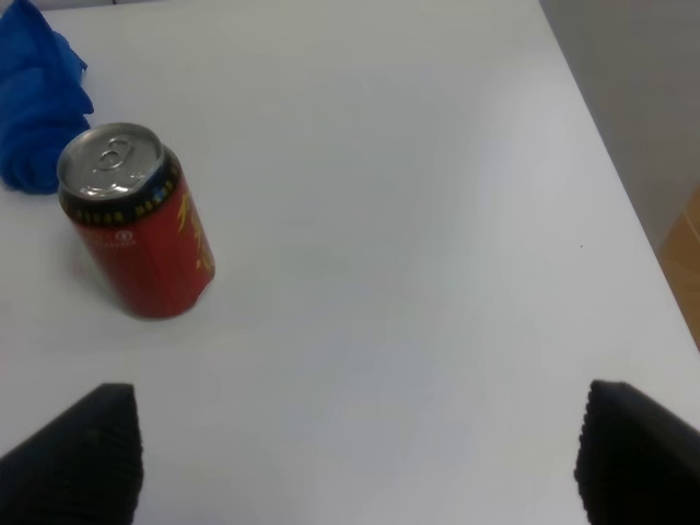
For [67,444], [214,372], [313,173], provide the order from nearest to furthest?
[67,444] < [214,372] < [313,173]

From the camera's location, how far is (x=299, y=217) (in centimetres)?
46.1

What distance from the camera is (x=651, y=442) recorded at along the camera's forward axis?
9.6 cm

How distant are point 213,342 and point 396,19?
37.7 centimetres

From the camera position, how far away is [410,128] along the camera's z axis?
51.6cm

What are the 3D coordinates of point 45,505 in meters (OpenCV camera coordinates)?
(-0.038, 0.030, 0.083)

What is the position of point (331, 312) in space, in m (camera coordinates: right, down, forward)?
(-0.010, 0.028, 0.405)

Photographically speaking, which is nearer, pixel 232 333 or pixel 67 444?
pixel 67 444

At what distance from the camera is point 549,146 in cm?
49.1

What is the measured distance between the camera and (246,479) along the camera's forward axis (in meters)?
0.339

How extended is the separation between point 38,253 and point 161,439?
179 mm

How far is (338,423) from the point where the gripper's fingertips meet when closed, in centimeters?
24.3

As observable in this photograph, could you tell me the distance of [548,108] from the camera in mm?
520

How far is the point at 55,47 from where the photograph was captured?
479 millimetres

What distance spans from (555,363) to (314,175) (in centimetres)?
22.0

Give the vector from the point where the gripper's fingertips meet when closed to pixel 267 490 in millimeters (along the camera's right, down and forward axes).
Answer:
(-45, 82, 216)

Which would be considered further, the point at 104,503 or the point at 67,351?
the point at 67,351

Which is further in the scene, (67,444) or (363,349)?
(363,349)

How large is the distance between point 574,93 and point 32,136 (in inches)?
16.02

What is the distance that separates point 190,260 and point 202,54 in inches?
11.48

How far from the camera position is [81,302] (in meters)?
0.424

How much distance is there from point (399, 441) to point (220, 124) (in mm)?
308

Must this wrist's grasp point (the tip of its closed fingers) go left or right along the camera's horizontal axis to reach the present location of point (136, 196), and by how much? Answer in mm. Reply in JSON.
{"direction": "left", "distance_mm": 109}

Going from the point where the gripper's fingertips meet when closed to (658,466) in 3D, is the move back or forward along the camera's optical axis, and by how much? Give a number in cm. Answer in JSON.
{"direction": "back", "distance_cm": 2.6}

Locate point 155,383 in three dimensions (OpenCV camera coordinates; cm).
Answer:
(-11.0, 6.7, 38.1)

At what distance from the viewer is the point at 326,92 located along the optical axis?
554 mm

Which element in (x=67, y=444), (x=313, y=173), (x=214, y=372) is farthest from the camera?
(x=313, y=173)
